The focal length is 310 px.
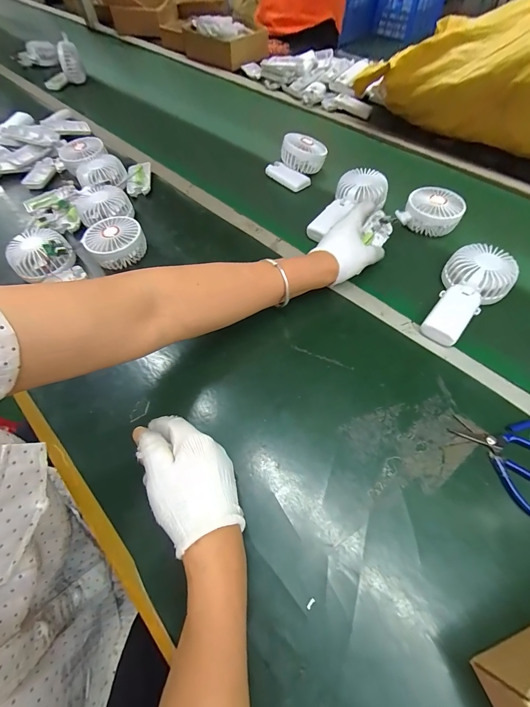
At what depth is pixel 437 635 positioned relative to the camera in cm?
25.7

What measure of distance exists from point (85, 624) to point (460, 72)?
0.975 meters

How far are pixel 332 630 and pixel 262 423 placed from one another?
189 millimetres

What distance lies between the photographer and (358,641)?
25.7cm

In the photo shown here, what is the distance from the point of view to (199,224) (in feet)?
1.827

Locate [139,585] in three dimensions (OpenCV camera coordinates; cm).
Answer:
(-11.7, 21.5, 29.1)

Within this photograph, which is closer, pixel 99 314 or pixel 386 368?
pixel 99 314

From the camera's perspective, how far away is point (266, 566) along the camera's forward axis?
28.8cm

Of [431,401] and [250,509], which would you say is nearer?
[250,509]

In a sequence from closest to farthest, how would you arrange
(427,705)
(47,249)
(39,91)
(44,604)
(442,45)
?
1. (427,705)
2. (44,604)
3. (47,249)
4. (442,45)
5. (39,91)

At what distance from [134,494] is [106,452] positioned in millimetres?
64

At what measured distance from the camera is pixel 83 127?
70.1 centimetres

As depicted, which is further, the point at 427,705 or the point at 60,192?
the point at 60,192

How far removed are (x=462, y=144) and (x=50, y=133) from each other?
88.7 cm

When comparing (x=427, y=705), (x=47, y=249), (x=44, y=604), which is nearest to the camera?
(x=427, y=705)

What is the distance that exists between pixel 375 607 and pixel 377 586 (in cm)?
1.5

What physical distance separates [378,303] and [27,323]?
0.399m

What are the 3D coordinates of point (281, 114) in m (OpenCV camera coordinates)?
(0.046, -0.665, 0.871)

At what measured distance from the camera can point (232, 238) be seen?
0.542m

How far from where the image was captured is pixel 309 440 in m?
0.344

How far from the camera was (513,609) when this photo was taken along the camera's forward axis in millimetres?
262

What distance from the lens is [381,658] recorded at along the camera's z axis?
250 millimetres

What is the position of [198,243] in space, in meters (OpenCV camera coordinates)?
(-0.117, -0.194, 0.551)
